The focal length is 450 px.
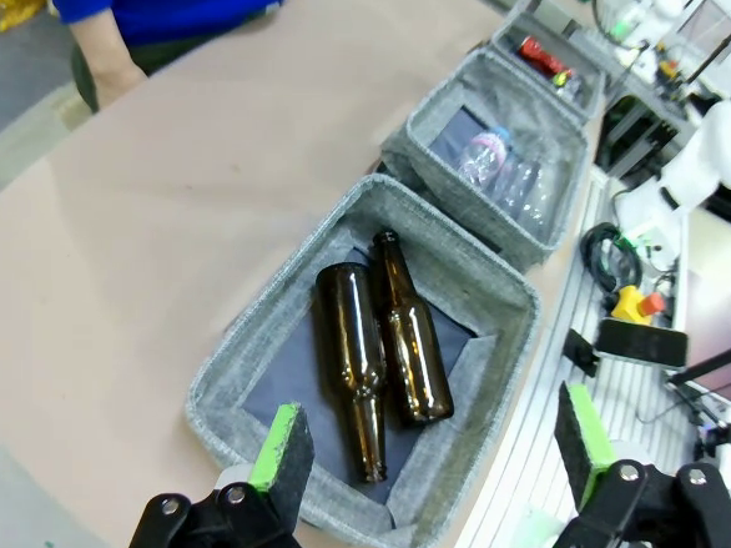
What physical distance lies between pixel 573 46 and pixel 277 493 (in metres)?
1.00

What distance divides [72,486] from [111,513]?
4.1 centimetres

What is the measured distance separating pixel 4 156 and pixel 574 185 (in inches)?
69.84

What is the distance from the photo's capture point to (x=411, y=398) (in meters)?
0.38

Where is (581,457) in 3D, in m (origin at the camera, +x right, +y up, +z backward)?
(0.055, -0.046, -0.099)

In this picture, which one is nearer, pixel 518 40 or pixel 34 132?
pixel 518 40

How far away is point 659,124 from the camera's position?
1.60 m

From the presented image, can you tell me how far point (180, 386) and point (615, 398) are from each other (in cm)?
70.5

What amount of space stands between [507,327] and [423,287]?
0.10 metres

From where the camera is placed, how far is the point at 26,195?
38.5 centimetres

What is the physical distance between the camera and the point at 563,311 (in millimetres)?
751

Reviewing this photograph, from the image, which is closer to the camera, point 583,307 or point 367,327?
point 367,327

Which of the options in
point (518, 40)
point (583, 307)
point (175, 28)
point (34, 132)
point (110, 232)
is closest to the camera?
point (110, 232)

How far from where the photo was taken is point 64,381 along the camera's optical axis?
0.33 metres

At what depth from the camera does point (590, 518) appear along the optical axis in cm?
7.3

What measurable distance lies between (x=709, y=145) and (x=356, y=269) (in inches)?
30.25

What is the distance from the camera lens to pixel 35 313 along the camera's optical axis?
342 mm

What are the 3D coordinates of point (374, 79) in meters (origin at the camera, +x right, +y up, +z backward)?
(0.015, 0.294, -0.641)

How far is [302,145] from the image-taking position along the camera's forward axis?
535mm

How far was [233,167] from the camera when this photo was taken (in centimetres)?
48.8

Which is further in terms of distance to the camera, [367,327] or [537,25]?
[537,25]

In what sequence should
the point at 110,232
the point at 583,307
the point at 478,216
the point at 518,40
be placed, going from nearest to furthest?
the point at 110,232 → the point at 478,216 → the point at 583,307 → the point at 518,40

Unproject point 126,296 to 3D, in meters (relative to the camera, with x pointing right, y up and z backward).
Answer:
(-0.224, -0.020, -0.384)
